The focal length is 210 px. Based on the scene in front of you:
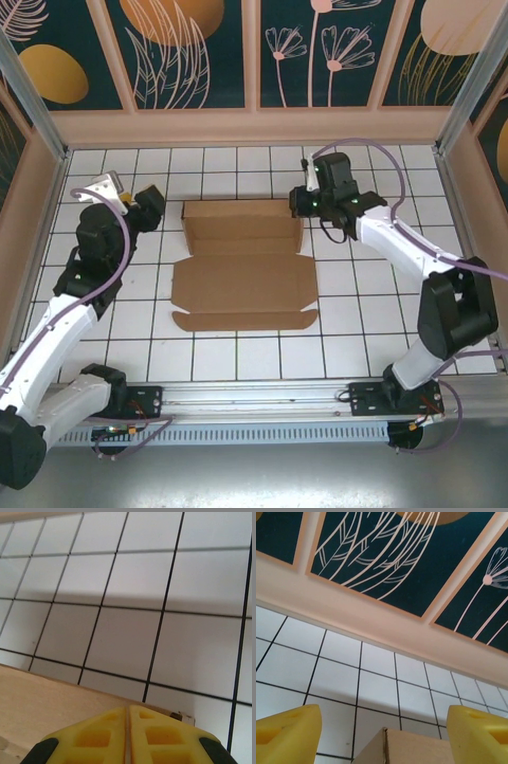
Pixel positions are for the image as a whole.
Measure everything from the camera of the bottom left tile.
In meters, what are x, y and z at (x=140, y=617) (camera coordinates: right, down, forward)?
(0.020, -0.030, 0.298)

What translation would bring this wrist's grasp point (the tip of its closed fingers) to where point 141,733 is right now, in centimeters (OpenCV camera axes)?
(0.4, -0.5, -2.7)

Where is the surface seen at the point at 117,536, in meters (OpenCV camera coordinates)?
(-0.014, -0.177, 0.362)

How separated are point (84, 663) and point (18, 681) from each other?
0.157 m

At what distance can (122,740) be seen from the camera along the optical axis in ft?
0.206

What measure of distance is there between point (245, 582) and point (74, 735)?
0.914ft

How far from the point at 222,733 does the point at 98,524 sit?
15.36 inches

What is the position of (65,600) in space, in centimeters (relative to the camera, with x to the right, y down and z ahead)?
(-10.5, -6.5, 35.7)

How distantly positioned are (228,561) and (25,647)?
342mm

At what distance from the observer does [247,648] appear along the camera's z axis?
9.40 inches

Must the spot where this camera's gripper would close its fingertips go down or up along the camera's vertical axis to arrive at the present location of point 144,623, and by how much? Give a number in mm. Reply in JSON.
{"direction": "up", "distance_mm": 55}

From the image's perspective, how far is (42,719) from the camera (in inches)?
5.11

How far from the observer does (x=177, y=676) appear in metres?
0.256

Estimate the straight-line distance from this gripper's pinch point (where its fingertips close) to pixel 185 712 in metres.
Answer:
0.169

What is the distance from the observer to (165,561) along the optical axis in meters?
0.313

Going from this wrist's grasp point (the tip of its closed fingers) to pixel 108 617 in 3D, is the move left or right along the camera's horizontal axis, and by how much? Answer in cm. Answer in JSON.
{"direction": "left", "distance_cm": 2.8}

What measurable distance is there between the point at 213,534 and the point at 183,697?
0.769 ft

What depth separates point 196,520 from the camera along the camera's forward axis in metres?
0.317

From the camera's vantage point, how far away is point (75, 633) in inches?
12.91

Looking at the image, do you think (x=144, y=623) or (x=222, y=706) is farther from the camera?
(x=144, y=623)

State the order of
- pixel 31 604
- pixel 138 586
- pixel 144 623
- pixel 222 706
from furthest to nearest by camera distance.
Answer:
pixel 31 604, pixel 138 586, pixel 144 623, pixel 222 706

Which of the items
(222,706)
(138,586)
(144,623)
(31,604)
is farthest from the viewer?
(31,604)

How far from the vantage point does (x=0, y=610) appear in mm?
408

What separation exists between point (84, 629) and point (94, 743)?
0.263m

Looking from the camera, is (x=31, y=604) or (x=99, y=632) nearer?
(x=99, y=632)

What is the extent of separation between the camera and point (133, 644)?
28.8 cm

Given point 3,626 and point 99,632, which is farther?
point 3,626
